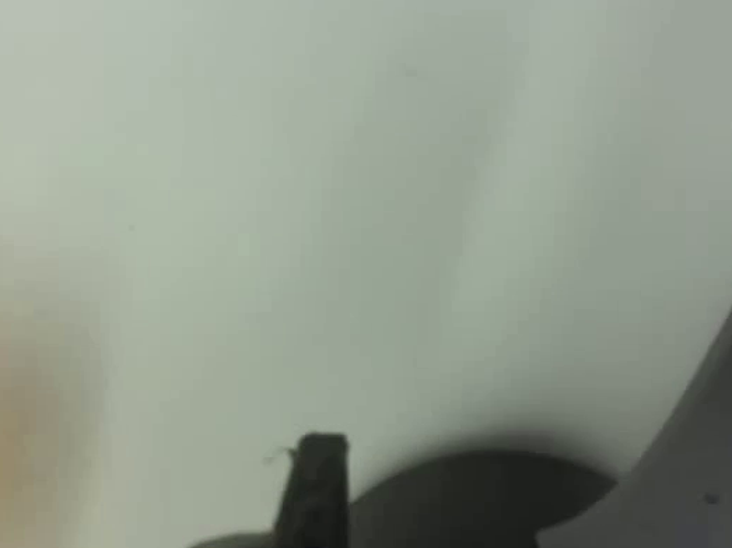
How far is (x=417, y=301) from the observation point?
0.830 feet

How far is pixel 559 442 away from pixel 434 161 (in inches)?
3.13

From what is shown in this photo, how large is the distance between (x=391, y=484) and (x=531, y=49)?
0.112 m

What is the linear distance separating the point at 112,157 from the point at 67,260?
0.028 m

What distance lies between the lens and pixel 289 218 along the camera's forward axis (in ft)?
0.817

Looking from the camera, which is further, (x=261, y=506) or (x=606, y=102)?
(x=261, y=506)

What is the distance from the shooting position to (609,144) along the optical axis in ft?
0.790

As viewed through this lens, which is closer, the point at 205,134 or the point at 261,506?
the point at 205,134

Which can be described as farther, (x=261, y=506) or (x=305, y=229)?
(x=261, y=506)

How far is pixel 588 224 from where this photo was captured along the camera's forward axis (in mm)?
246

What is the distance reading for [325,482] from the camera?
139 mm

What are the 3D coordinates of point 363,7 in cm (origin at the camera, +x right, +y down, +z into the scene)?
(0.0, -6.0, 23.6)

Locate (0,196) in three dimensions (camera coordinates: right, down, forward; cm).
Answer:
(-8.6, -1.8, 25.1)

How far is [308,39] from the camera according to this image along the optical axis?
238mm

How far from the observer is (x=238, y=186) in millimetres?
248

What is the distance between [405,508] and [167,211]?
0.090 m

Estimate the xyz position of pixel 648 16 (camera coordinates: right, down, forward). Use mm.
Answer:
(64, -58, 233)

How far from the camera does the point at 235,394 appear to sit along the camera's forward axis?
262mm

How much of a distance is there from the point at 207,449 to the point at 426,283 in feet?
0.236

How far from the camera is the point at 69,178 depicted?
0.249 m

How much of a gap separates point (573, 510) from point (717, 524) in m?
0.041
